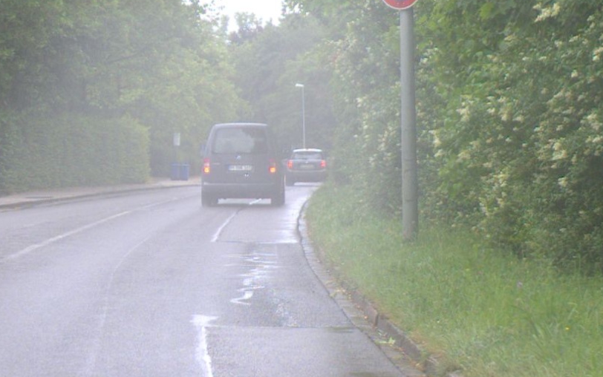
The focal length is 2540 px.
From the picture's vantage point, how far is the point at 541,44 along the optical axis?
2218cm

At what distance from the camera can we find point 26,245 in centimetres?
3294

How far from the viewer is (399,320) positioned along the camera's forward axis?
20.3 m

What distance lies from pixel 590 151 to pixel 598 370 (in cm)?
548

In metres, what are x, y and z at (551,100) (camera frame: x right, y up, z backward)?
(1.87, 0.66, -19.18)

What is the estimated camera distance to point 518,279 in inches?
753

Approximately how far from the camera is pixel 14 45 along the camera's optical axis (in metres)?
72.5

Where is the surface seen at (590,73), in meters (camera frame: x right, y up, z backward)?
(2.06, 0.81, -18.24)

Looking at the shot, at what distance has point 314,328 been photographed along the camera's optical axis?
19.8 m

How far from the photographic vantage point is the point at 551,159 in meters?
19.3

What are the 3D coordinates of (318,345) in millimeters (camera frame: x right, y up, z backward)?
(118, -1101, -18003)

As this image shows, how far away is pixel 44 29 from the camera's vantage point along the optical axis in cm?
7254

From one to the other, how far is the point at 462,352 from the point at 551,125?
12.6 feet

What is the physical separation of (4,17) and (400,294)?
170ft

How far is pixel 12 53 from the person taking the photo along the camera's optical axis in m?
72.0

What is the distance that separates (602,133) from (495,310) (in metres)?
1.80

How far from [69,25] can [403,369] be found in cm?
5751
